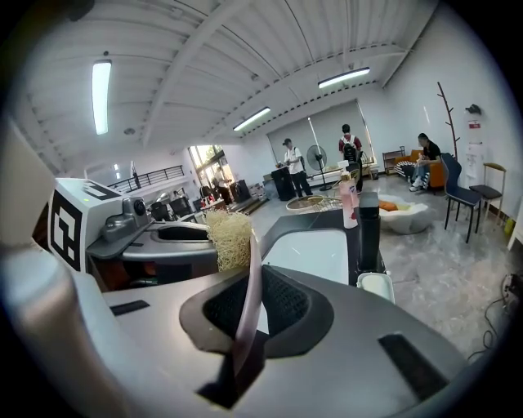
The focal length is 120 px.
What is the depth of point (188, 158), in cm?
551.1
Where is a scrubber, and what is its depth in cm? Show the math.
Position in the image: (230, 237)
Edge pixels: (212, 241), (251, 235)
Size in the image = sqrt((251 - 212)^2 + (241 - 235)^2) = 39 px
Actual size: about 3.5 cm
Depth = focal length * actual size / size in the image = 120 * 3.5 / 39 = 10.8 cm
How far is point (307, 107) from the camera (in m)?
3.421
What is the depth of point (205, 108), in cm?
219.0
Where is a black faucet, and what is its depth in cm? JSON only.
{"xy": [368, 232], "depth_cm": 21.0}
